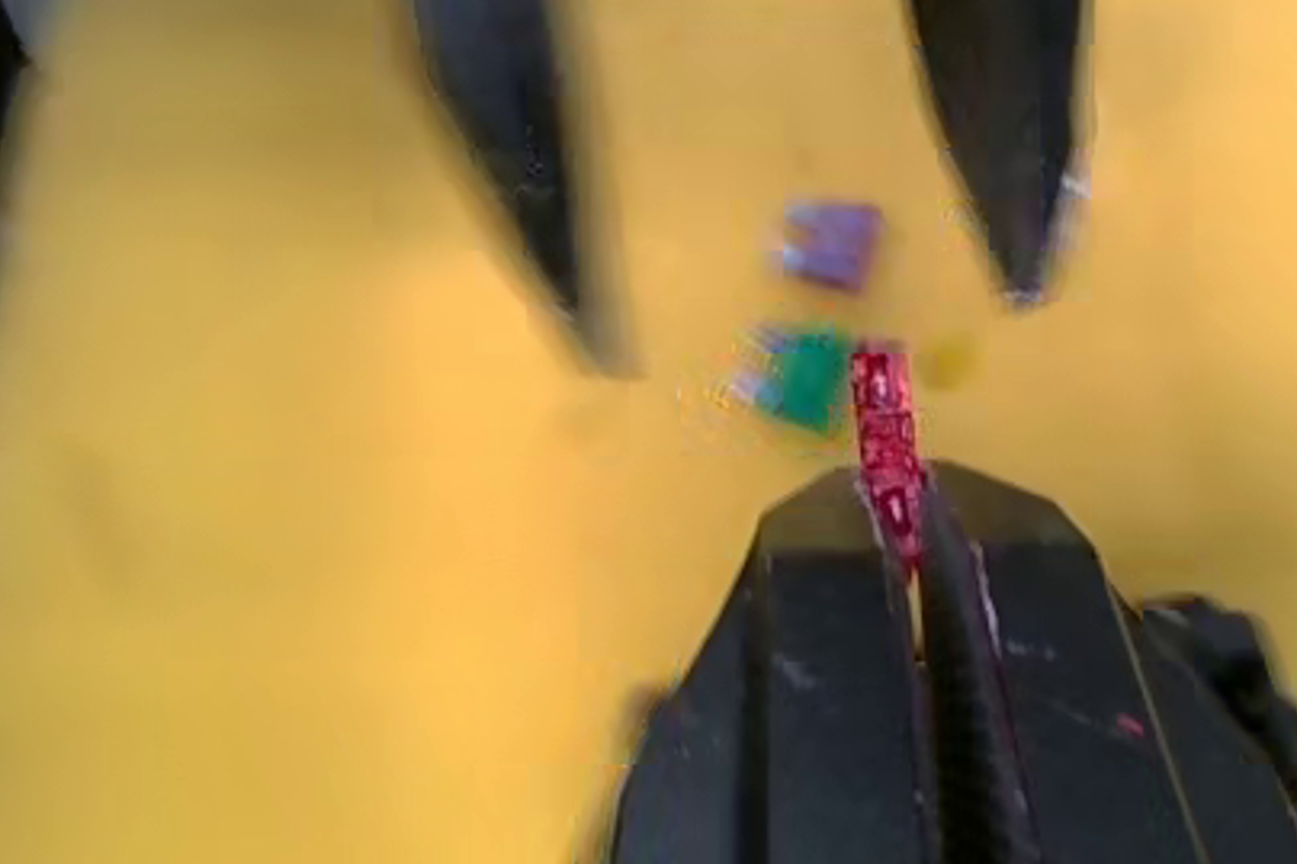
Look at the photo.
- How wide do my fingers need to spread to hold the purple fuse located at (836, 239)? Use centimetres.
= 1.8
- Distance from the green fuse located at (797, 374) to the red fuse located at (887, 454)? Use centimetres.
= 13.2
